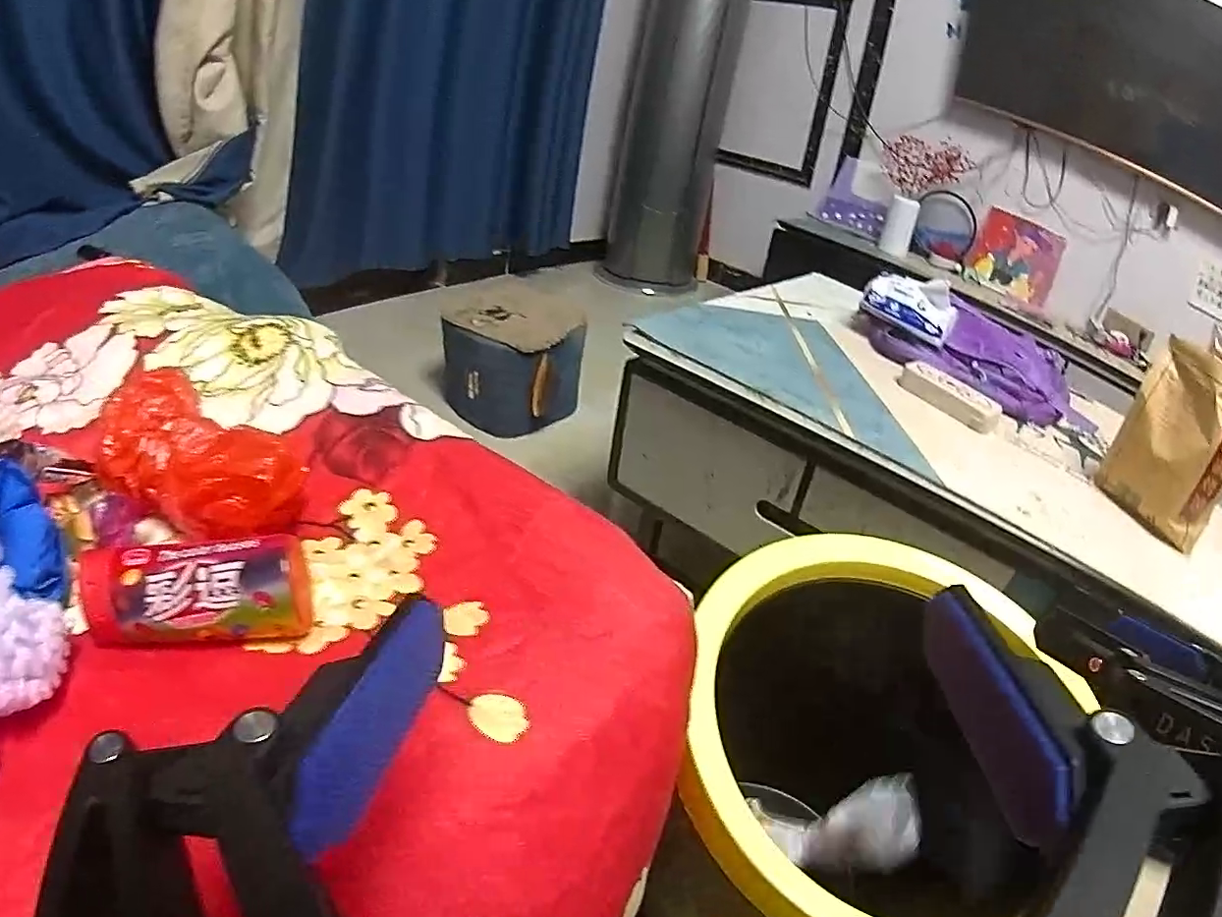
Prompt: Suppose the image is mirrored top-to-bottom; is the blue stool located at [517, 343] then positioned lower in it than the wall-mounted television located at [1089, 50]?
Response: no

Prompt: Would the NumPy slice img[:, img.shape[1] // 2:] include the wall-mounted television located at [1089, 50]?
Response: yes

Prompt: Is the claim 'the red candy tube located at [189, 592] is nearer the camera than the wall-mounted television located at [1089, 50]' true?
Response: yes

Prompt: Suppose the photo is turned upside down. Does the blue stool located at [517, 343] end up nearer the top than the red candy tube located at [189, 592]?
Response: no

Prompt: If you counted objects on each side of the photo's vertical midline, which side's count, left or right, would include the red candy tube located at [189, 592]?
Response: left

Prompt: After trading the spots of the red candy tube located at [189, 592] and the wall-mounted television located at [1089, 50], which way would the red candy tube located at [189, 592] have moved in the picture, left or right?
Response: right

